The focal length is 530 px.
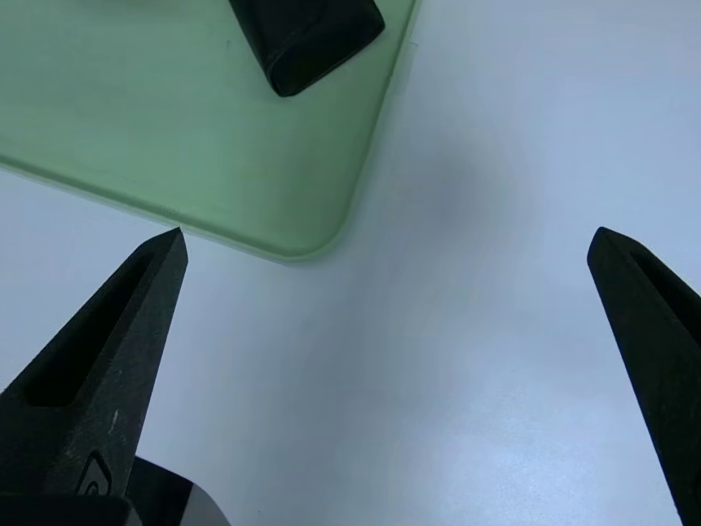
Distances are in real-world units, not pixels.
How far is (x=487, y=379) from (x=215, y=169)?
198 mm

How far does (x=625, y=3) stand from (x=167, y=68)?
0.266 meters

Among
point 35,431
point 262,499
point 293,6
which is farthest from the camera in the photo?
point 262,499

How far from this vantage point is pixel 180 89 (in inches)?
12.81

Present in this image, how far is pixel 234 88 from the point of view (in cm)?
31.9

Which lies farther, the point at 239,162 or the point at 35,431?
the point at 239,162

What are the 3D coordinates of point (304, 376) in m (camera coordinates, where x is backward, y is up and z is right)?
(-0.303, -0.065, -0.027)

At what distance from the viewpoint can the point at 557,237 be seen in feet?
0.930

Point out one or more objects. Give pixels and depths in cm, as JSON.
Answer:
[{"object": "table", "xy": [508, 134], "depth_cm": 29.2}]

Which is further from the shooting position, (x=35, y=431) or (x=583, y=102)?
(x=583, y=102)

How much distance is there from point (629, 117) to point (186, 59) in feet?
0.846

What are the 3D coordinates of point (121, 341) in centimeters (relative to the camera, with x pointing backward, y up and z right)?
(-8.3, -1.2, -3.6)

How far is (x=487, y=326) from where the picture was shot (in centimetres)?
28.7

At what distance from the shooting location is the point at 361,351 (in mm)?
298

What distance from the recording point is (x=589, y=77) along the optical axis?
286 mm

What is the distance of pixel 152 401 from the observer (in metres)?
0.318

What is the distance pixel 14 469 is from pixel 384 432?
249 mm

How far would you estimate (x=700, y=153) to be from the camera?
274 millimetres
